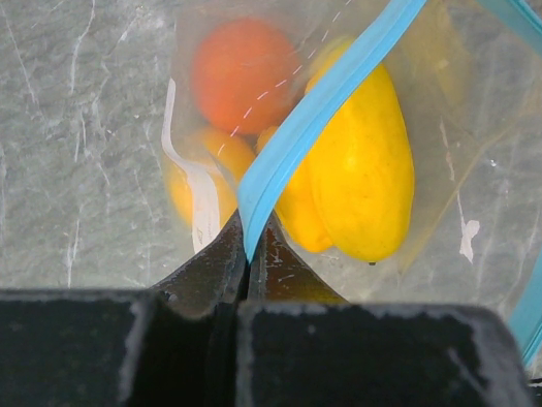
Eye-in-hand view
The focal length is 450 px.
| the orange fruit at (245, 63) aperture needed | 3.1 inches |
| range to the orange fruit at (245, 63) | 13.1 inches |
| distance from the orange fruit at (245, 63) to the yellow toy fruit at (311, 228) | 5.2 inches |
